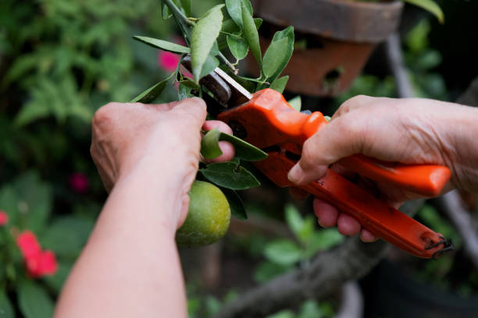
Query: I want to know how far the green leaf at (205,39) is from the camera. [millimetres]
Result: About 394 mm.
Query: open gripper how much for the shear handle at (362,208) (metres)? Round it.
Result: About 0.02 m.
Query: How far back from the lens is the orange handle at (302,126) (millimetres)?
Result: About 440 mm.
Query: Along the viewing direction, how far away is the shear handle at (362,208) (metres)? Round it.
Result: About 0.46 m.
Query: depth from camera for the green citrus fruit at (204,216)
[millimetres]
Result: About 426 mm.
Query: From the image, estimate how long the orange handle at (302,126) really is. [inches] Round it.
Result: About 6 in.
